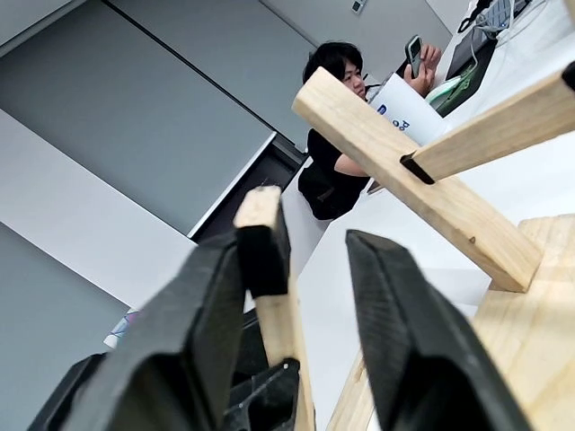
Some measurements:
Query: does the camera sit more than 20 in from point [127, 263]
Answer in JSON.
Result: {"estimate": true}
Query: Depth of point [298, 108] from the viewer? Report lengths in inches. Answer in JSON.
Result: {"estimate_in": 8}
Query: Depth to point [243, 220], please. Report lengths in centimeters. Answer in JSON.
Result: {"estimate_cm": 9}
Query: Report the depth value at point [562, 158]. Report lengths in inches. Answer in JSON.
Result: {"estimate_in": 10}
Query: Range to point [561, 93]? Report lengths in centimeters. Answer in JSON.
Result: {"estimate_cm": 11}
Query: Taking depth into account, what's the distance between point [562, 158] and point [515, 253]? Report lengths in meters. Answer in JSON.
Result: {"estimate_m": 0.16}
